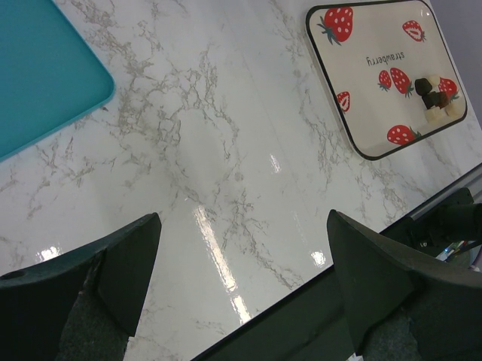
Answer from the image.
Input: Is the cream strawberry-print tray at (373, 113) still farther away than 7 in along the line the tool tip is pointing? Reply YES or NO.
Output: YES
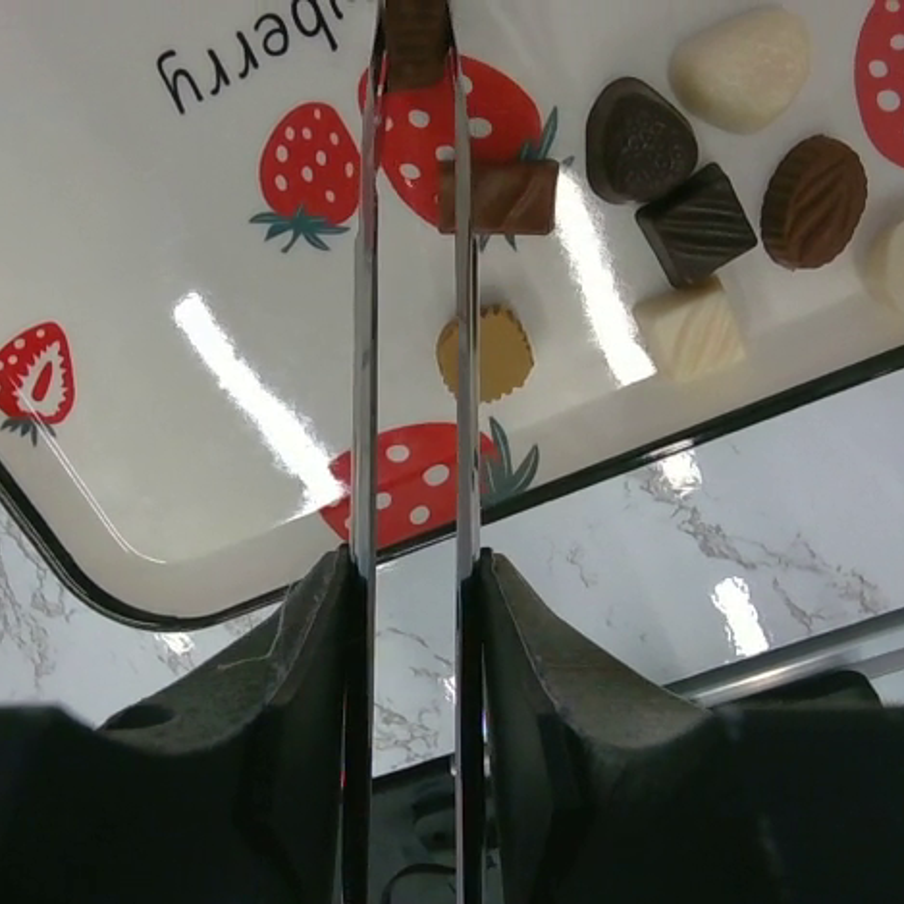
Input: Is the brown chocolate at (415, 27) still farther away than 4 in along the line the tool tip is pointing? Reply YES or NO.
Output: YES
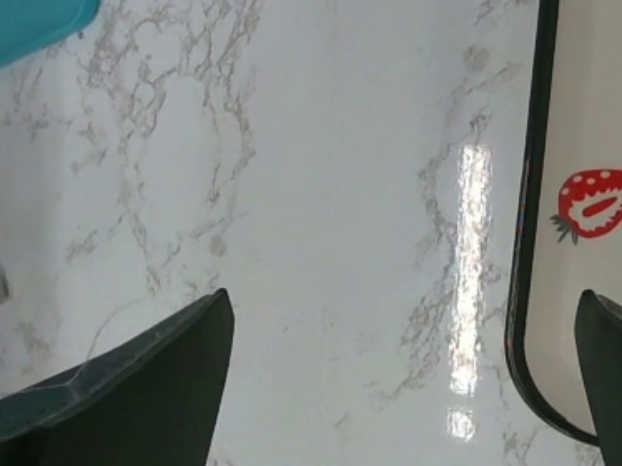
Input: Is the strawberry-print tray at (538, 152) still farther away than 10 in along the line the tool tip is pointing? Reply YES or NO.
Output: NO
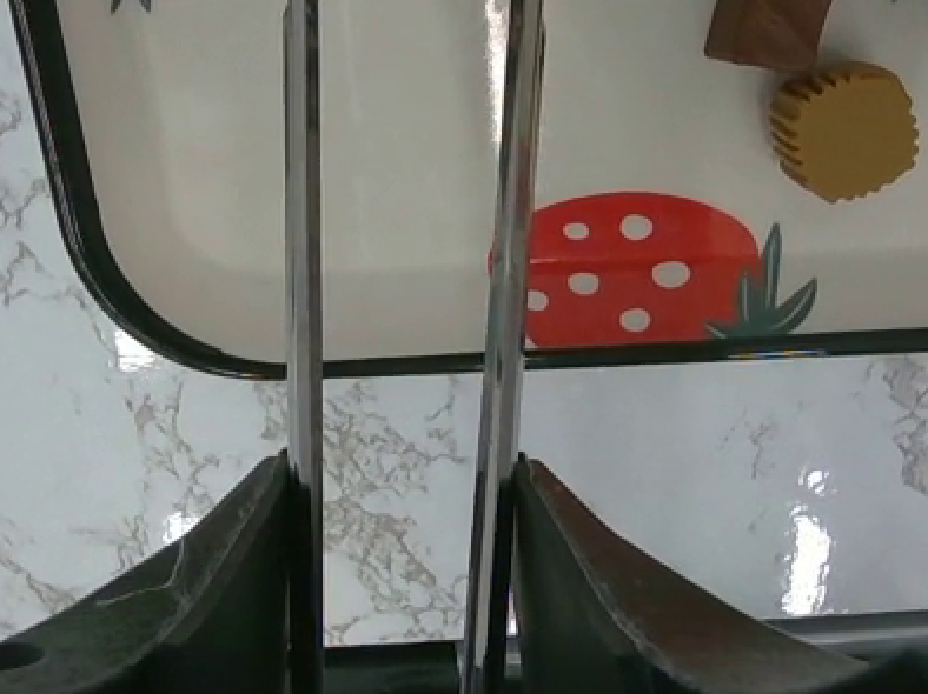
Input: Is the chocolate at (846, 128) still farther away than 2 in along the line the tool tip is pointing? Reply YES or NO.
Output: YES
